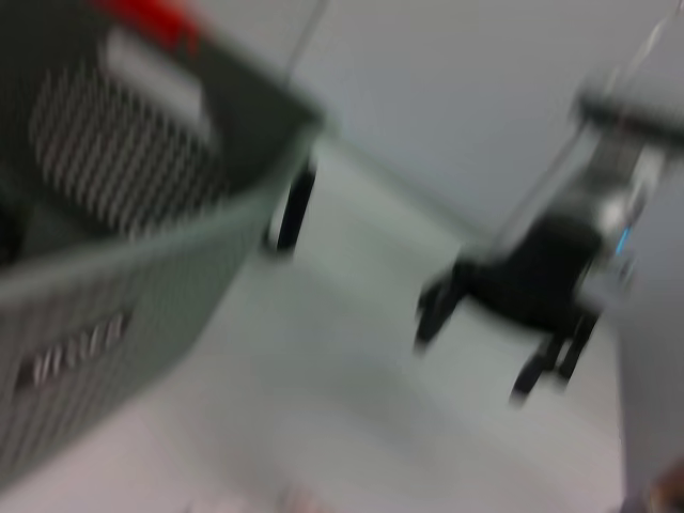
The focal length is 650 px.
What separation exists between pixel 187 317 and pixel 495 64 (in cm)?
64.4

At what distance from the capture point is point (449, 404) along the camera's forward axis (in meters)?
0.591

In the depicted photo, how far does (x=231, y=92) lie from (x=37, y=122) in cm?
14.9

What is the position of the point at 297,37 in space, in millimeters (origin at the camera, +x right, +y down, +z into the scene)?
(-52, -310, 910)

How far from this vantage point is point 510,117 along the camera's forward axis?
2.816ft

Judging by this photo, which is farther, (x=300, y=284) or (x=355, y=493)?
(x=300, y=284)

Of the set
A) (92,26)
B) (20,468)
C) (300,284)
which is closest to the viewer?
(20,468)

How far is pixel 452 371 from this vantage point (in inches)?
25.45

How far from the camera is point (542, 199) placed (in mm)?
876

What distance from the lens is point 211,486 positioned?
38.2cm

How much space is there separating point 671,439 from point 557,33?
565 millimetres

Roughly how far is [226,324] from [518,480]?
0.274 m

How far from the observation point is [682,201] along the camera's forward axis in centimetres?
81.8

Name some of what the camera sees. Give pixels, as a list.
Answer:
- bin wall [129,273]

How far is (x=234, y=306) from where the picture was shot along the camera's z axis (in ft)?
1.810

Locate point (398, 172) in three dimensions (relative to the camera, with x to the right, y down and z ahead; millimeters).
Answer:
(90, -126, 931)

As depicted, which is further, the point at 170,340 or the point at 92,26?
the point at 92,26

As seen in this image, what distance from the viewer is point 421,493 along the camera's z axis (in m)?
0.470
